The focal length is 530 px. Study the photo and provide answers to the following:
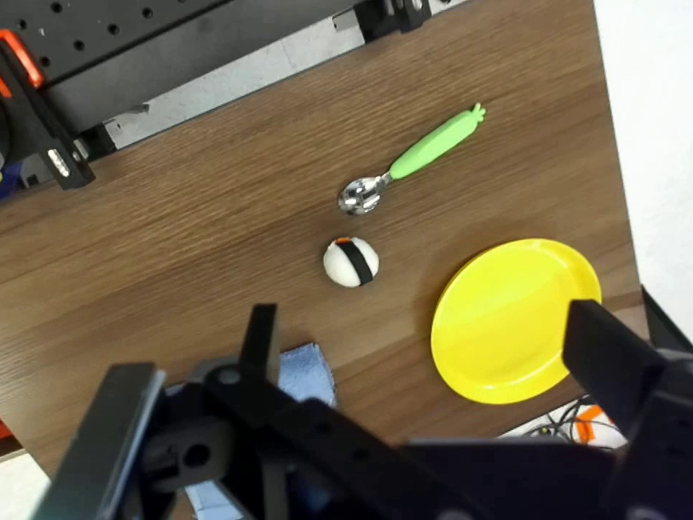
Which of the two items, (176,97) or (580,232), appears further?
(580,232)

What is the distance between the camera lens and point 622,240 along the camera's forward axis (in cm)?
54.5

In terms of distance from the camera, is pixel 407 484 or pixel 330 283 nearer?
pixel 407 484

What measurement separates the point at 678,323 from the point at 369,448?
172.4 cm

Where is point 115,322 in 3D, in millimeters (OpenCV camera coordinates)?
(-204, 55, 463)

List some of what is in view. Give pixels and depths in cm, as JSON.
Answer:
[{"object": "brown wood-grain table", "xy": [173, 238], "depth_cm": 44.8}, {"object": "blue towel", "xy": [307, 376], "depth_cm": 48.9}, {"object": "spoon", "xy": [413, 159], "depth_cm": 45.5}, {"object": "white ball", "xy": [352, 261], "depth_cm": 45.3}, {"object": "yellow plate", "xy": [510, 318], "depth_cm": 54.4}]

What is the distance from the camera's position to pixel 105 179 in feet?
1.377

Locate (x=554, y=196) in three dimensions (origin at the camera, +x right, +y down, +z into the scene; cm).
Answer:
(19.9, -6.1, 51.1)

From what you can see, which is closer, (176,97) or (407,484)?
(407,484)

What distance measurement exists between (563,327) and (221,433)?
1.698ft

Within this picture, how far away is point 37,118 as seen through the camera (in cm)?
33.2

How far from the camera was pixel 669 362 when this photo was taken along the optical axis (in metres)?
0.123

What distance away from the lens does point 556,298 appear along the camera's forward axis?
54.6 cm

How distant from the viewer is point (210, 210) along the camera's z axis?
0.446 m

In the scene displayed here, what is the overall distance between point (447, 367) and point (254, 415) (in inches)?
18.32

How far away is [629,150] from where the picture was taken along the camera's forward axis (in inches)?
51.14

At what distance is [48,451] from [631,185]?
134.7 centimetres

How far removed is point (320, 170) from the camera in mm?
454
